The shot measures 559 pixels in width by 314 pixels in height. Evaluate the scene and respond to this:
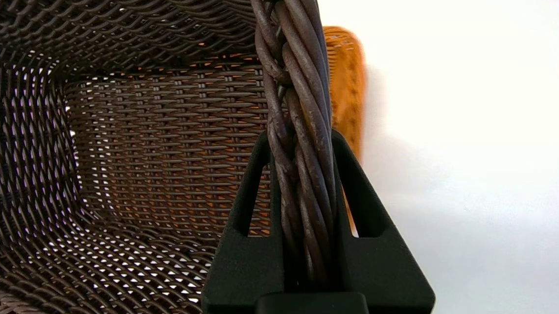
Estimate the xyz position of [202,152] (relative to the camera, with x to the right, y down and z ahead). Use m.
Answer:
(-0.063, -0.004, 0.256)

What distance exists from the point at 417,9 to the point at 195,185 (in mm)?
310

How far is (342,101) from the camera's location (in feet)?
0.966

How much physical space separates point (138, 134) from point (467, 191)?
0.323 metres

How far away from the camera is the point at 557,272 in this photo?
29.5 centimetres

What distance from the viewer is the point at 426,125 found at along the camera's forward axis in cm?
34.5

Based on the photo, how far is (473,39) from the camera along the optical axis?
1.095ft

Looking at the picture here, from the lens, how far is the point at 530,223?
305 mm

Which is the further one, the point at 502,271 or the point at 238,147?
the point at 502,271

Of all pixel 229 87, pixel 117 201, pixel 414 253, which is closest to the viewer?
pixel 229 87

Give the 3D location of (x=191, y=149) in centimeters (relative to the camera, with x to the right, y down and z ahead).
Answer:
(-7.3, -0.6, 25.8)

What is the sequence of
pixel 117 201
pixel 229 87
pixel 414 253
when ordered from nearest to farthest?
1. pixel 229 87
2. pixel 117 201
3. pixel 414 253

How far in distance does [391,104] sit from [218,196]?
0.732ft

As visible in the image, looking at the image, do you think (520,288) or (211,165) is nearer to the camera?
(211,165)

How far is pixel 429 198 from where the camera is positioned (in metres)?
0.338

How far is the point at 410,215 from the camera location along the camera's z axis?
344 mm

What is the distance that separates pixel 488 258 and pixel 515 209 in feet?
0.178

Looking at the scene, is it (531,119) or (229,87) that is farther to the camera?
(531,119)

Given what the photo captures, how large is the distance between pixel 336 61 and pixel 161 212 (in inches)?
8.32

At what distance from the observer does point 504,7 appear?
0.326 meters

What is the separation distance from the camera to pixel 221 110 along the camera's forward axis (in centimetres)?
24.5

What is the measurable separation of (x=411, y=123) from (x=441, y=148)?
0.131ft

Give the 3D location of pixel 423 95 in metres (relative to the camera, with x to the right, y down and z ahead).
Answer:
(0.156, -0.067, 0.348)
